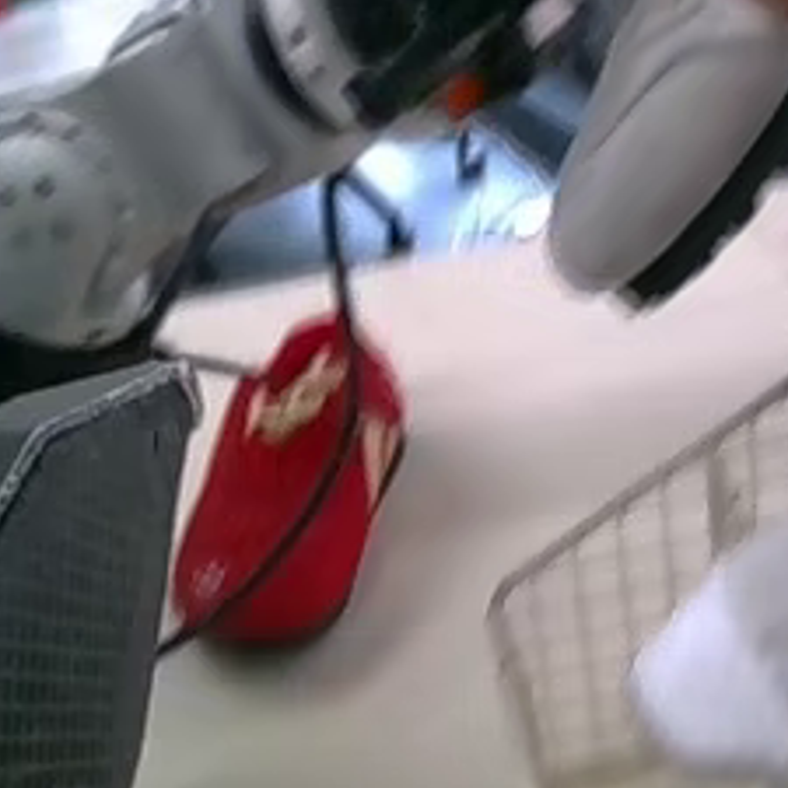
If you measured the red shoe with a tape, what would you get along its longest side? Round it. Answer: About 13 cm
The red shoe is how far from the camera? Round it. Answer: About 49 cm
